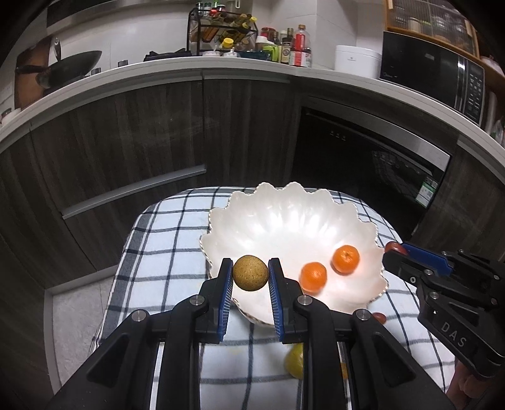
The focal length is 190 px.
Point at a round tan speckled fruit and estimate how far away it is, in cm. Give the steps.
Position in the image: (250, 276)
Opposite edges: (236, 260), (263, 286)
Size in pixels = √((263 - 236)² + (286 - 260)²) = 37 px
Real size ≈ 2.2 cm
Distance = focal length × real size / size in pixels = 190 × 2.2 / 37 = 11.3 cm
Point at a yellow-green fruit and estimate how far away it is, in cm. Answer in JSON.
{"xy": [294, 361], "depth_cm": 15.9}
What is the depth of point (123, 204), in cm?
57.5
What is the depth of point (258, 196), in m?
0.36
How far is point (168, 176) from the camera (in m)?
0.62
